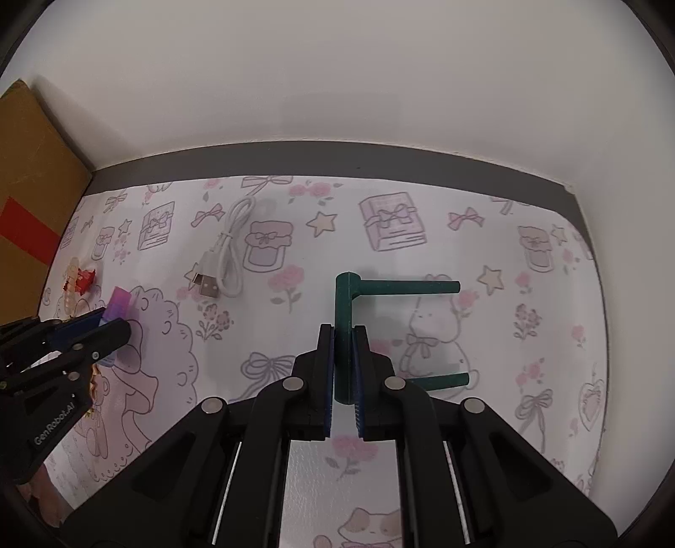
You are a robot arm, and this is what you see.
depth of the spot at pixel (234,87)	15 centimetres
depth reading for the spot at pixel (314,136)	20 centimetres
more distant of the spot at pixel (402,156) / the spot at pixel (386,435)	the spot at pixel (402,156)
